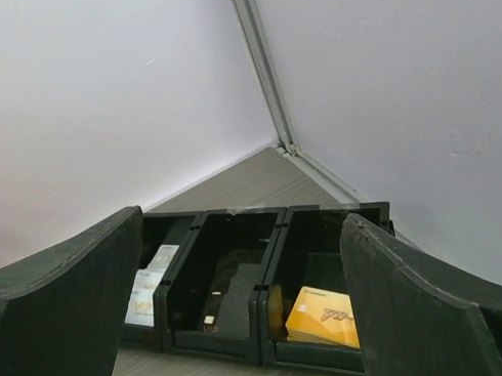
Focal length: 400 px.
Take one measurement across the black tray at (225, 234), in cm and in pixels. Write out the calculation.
Physical span ≈ 17.5 cm
Edges: (205, 356), (229, 213)
Span in the image = √((229 − 205)² + (356 − 213)²) = 145 px
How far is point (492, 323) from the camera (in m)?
0.06
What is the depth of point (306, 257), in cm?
50.2
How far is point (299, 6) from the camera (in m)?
0.53
